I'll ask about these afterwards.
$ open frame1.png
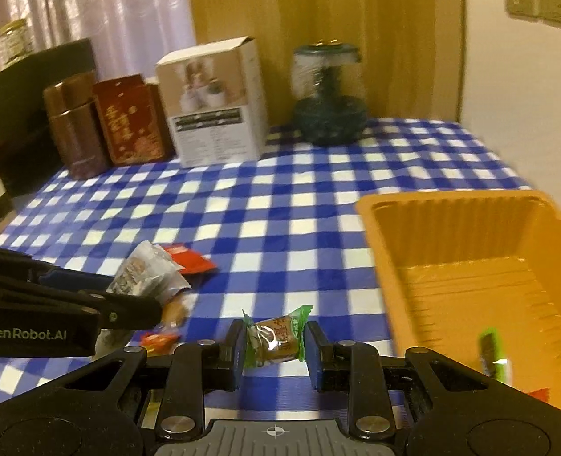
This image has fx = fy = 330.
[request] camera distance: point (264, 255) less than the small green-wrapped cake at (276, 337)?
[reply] No
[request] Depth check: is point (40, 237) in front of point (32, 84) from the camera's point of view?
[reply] Yes
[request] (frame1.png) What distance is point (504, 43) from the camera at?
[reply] 15 in
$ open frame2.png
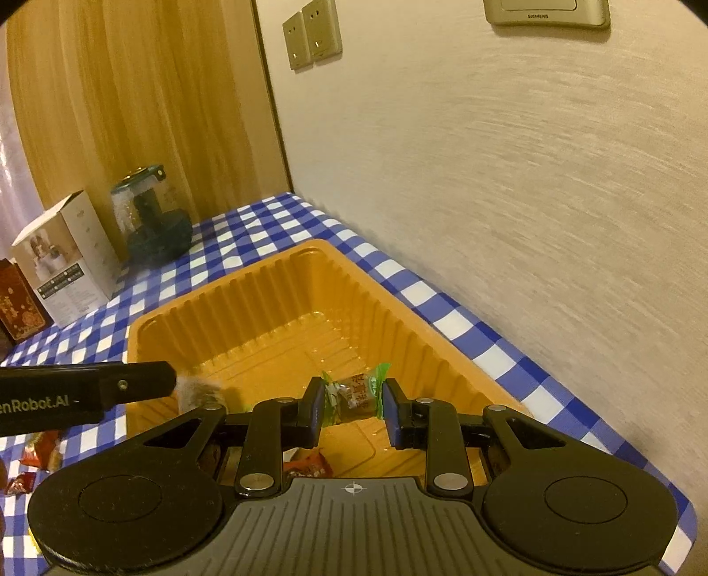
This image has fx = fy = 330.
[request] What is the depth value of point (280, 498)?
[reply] 2 in
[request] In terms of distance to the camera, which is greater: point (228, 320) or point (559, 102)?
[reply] Point (228, 320)
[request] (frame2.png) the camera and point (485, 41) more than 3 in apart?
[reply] Yes
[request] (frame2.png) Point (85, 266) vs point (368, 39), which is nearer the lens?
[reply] Point (368, 39)
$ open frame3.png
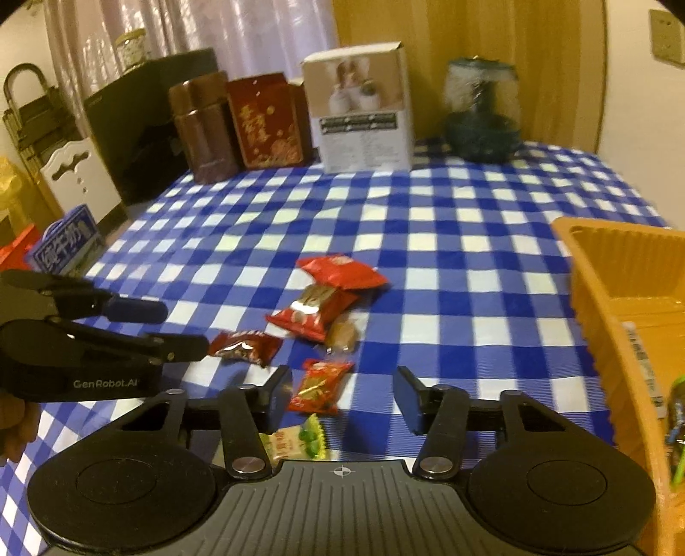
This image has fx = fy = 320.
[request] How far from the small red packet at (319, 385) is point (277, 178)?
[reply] 15 in
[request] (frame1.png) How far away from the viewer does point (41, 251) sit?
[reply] 15 in
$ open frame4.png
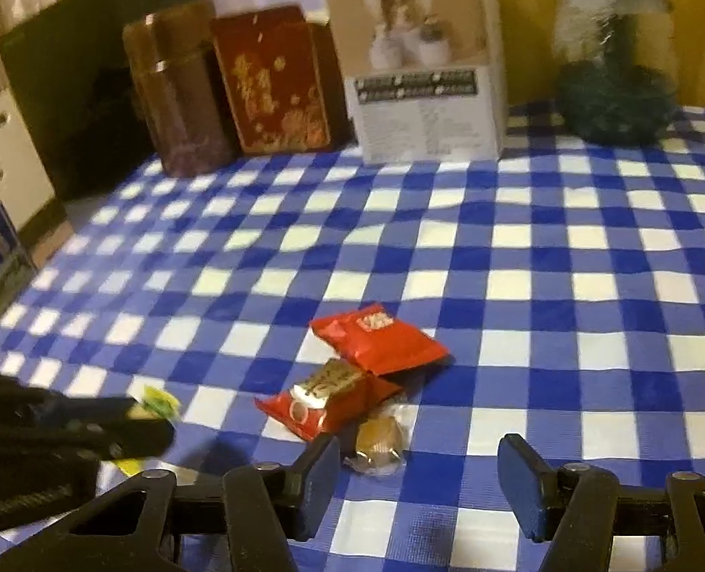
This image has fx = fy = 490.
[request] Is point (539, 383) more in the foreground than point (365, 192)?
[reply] Yes
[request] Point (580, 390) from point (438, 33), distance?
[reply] 12 in
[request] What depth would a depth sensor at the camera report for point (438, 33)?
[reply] 15 in
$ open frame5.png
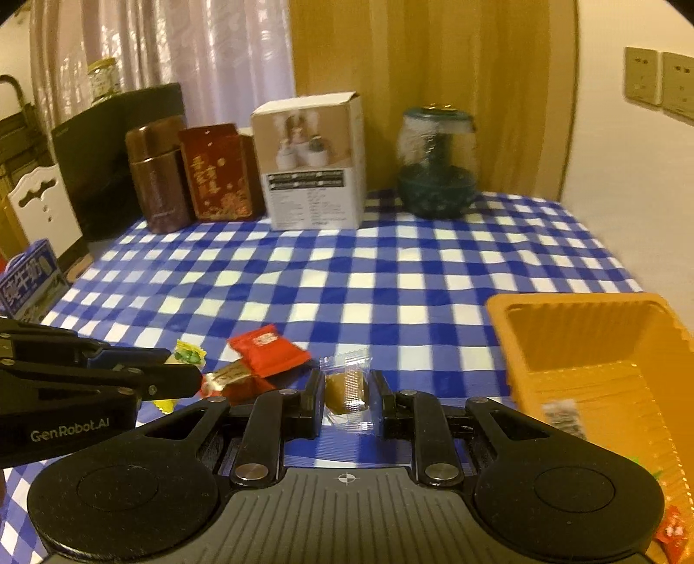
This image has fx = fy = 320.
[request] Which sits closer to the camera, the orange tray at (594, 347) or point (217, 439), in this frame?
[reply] Point (217, 439)
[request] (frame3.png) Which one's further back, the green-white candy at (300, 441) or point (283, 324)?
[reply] Point (283, 324)
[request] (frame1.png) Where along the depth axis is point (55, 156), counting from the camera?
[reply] 29 in
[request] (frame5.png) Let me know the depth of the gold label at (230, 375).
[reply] 9 in
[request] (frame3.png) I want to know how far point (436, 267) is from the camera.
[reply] 11 in
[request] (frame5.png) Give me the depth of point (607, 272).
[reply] 14 in
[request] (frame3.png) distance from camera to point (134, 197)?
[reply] 31 in
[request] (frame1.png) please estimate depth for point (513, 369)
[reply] 8 in
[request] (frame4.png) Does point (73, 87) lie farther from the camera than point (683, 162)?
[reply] Yes
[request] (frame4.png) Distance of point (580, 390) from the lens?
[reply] 9 in
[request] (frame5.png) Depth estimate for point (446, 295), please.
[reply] 13 in
